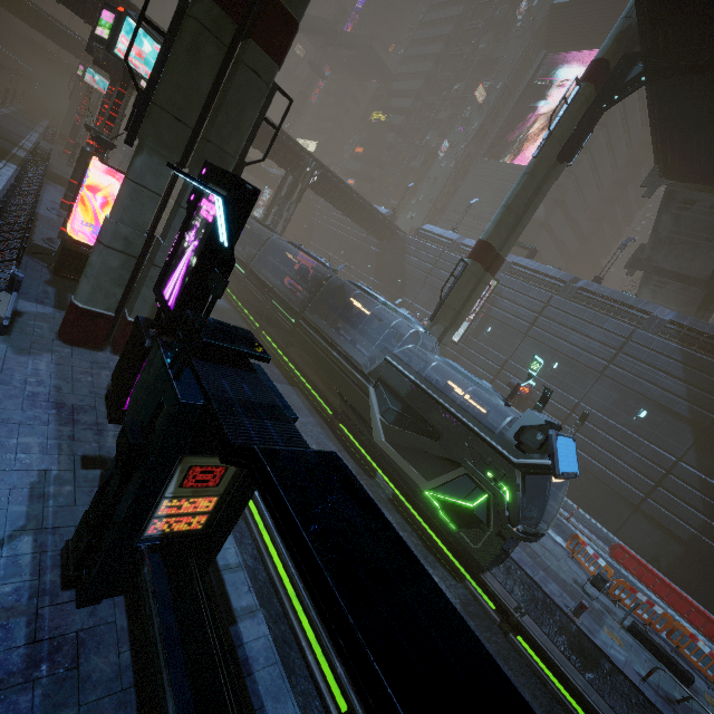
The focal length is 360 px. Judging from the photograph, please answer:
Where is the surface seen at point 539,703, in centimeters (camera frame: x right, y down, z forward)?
(458, 870, 897)

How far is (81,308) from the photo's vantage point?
31.1ft

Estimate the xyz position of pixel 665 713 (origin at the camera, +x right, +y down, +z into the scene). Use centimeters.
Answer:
(817, 945, 946)

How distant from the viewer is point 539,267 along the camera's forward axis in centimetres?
2988

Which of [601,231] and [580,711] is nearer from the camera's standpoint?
[580,711]

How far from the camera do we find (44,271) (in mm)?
12836

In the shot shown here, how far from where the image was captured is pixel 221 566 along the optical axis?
21.1 ft

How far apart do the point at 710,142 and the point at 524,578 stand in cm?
2277

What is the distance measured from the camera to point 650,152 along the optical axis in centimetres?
5244

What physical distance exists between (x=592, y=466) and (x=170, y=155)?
2791 cm

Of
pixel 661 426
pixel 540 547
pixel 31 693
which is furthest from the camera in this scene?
pixel 661 426

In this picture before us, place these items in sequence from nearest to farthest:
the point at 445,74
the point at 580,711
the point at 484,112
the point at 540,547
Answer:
the point at 580,711 < the point at 540,547 < the point at 484,112 < the point at 445,74

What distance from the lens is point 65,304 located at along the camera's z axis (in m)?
11.6

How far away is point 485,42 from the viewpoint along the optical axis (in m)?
55.6

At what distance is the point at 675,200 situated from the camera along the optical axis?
76.3 feet

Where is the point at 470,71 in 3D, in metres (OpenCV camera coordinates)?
(17.73, -44.64, 55.91)

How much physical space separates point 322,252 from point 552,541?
4297cm

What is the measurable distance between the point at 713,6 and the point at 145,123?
19688 mm

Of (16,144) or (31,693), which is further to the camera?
(16,144)

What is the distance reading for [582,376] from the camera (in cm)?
2541

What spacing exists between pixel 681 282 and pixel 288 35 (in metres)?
30.1

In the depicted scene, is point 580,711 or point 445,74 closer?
point 580,711

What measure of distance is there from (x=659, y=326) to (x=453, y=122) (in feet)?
159
